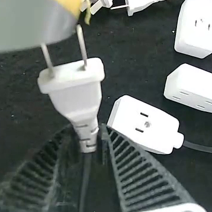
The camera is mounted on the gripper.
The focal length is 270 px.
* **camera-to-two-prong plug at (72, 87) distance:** 10.2 centimeters.
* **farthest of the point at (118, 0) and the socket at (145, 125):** The point at (118, 0).
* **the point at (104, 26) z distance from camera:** 21.8 centimeters.
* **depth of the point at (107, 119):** 20.4 centimeters.
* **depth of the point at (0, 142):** 18.7 centimeters.
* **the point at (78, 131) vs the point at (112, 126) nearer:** The point at (78, 131).
